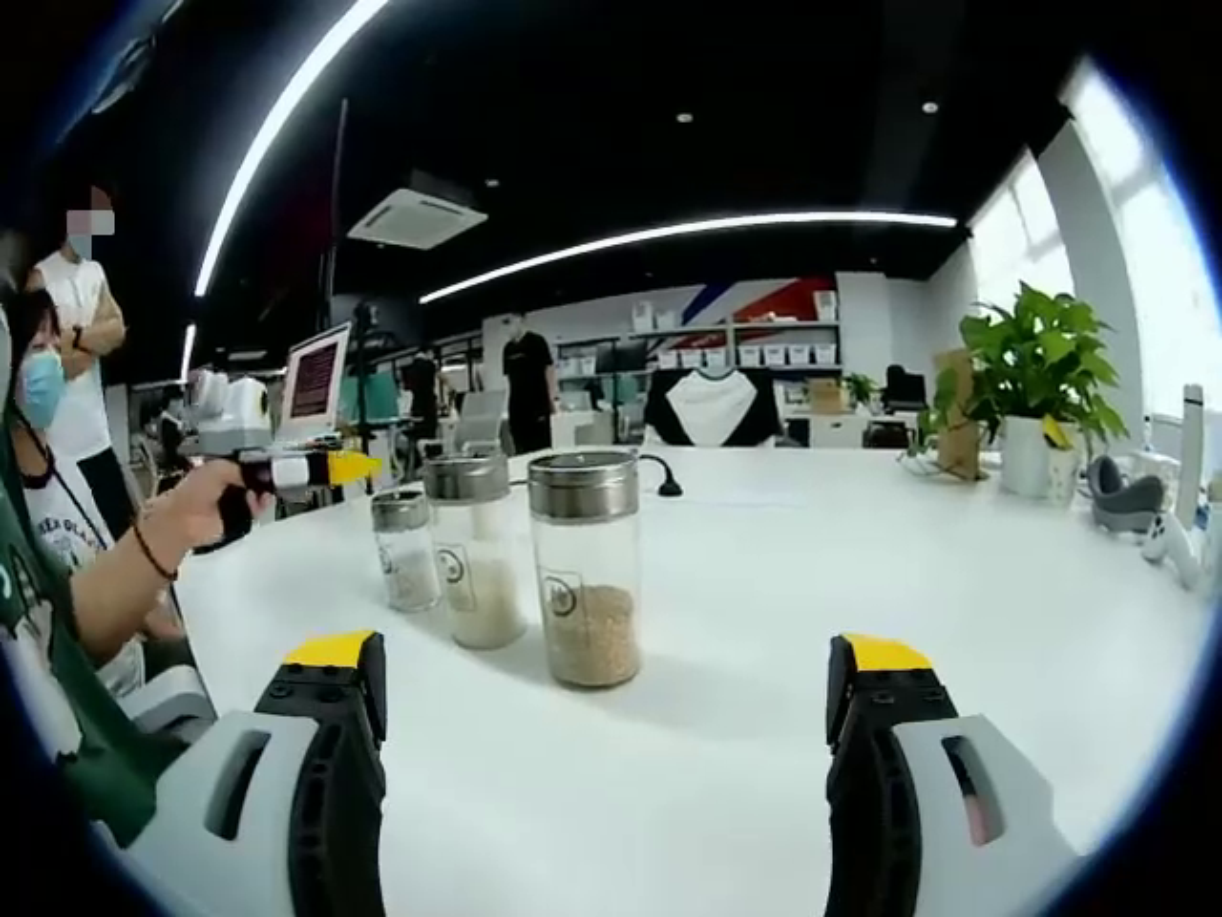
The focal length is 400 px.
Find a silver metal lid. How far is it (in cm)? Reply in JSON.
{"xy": [575, 486], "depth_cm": 18.0}
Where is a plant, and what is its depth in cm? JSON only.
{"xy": [860, 386], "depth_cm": 266.1}
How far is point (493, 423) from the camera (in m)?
2.61
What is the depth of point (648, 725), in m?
0.16
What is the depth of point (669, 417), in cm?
142.0
